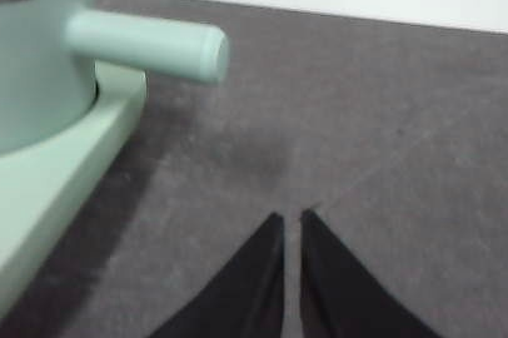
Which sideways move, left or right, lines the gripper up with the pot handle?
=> left
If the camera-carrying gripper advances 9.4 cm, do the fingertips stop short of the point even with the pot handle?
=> Yes
